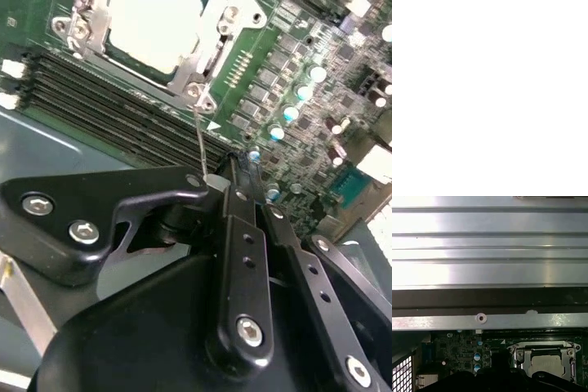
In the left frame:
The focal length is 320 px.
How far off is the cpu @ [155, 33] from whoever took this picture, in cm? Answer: roughly 17.6 cm
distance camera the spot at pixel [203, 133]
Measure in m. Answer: roughly 0.212 m
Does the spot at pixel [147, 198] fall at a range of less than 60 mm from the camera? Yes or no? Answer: no
